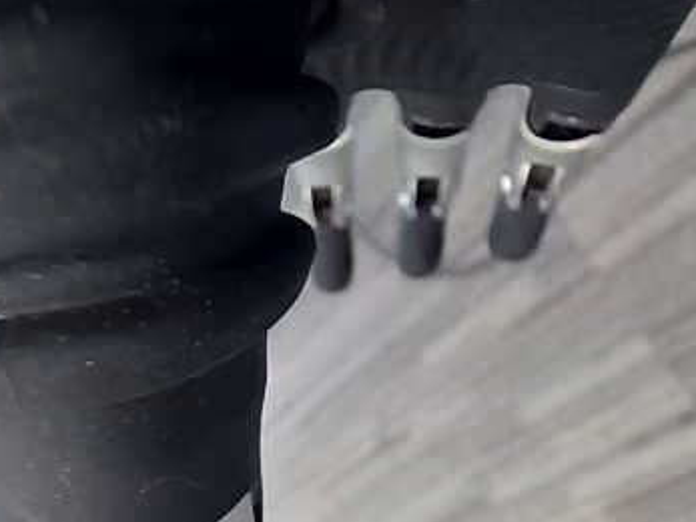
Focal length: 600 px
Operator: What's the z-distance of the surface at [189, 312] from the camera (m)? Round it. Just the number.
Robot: 0.06
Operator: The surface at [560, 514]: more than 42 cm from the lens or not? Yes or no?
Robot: yes
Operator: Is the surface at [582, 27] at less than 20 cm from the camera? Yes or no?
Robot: yes
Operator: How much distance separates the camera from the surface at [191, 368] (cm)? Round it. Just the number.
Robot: 6
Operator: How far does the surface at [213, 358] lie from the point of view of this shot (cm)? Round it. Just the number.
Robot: 6
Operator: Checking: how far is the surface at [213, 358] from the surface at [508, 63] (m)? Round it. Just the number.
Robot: 0.07
